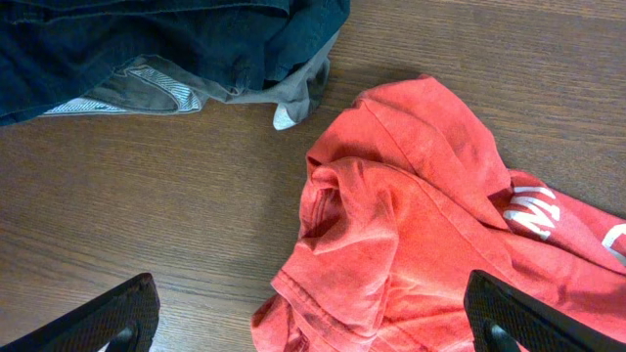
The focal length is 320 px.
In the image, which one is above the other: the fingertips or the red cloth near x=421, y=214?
The red cloth near x=421, y=214.
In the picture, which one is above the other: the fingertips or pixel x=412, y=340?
The fingertips.
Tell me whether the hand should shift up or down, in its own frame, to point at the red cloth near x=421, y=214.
Down.
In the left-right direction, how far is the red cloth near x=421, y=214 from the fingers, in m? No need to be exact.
0.07 m to the right.
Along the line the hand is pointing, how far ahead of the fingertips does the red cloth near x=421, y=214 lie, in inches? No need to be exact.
5 in.
